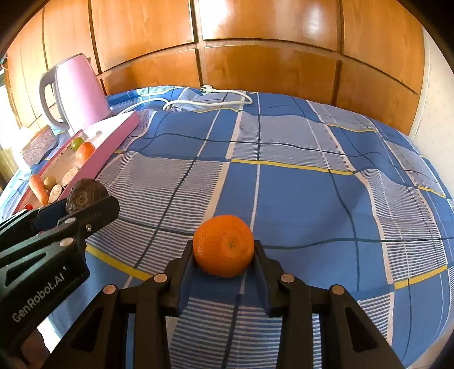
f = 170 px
Input: Hauling the orange at <223, 242> over to the green tomato at <78, 141>, which side of the orange at <223, 242> is the trailing side, left or right? Format: JSON
Output: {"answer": "right"}
Input: Slicing the image top to bottom at a point between the green tomato at <78, 141> and the orange at <223, 242>, would the orange at <223, 242> be in the right or left half? Format: JSON
Output: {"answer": "right"}
Input: In a camera coordinate system whose z axis points into the scene, would the green tomato at <78, 141> sit at a higher z than the orange at <223, 242>? Format: JSON
Output: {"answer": "yes"}
